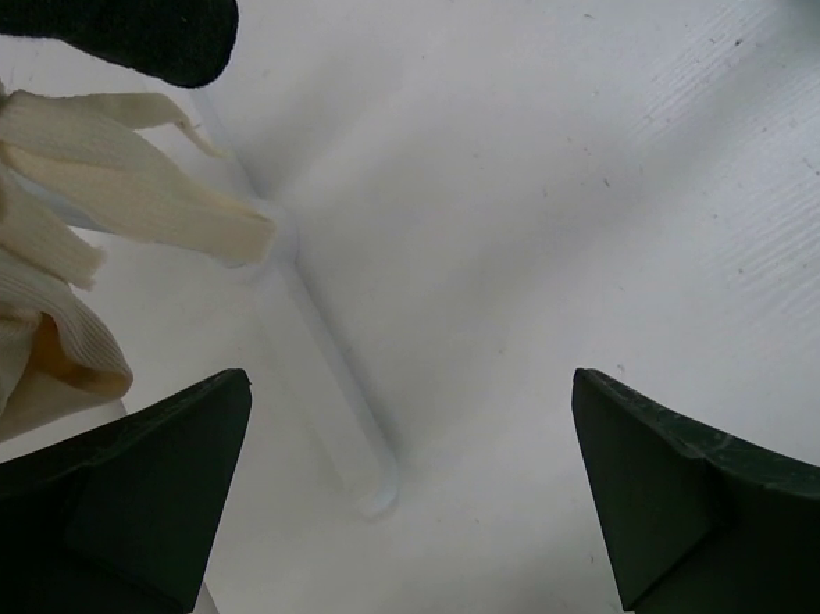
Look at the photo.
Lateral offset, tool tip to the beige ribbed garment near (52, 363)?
Should be 7.9 cm left.
